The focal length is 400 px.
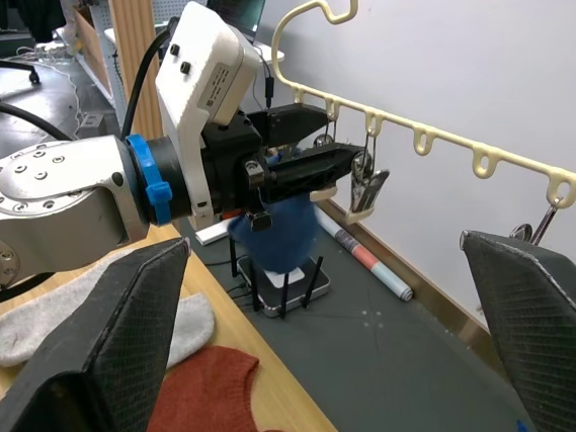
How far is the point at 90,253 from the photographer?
20.7cm

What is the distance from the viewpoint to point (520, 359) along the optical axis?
0.081 metres

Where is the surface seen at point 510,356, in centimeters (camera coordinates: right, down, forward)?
(4.8, 3.0, 8.4)

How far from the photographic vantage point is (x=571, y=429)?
67mm

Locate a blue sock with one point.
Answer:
(278, 234)

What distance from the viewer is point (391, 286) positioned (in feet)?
4.009

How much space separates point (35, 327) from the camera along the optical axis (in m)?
0.377

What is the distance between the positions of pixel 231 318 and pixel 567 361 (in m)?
0.367

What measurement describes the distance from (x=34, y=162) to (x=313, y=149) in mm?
151

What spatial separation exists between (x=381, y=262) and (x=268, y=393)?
0.982 m

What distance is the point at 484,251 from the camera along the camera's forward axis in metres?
0.094

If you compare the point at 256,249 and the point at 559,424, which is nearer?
the point at 559,424

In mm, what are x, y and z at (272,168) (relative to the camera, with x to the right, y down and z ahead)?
(-9, -28, 227)

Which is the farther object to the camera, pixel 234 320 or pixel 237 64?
pixel 234 320

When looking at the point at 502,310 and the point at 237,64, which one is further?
the point at 237,64

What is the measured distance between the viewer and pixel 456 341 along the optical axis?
1122 millimetres

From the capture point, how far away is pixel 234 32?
17.0cm

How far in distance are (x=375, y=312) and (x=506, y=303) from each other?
1153 millimetres
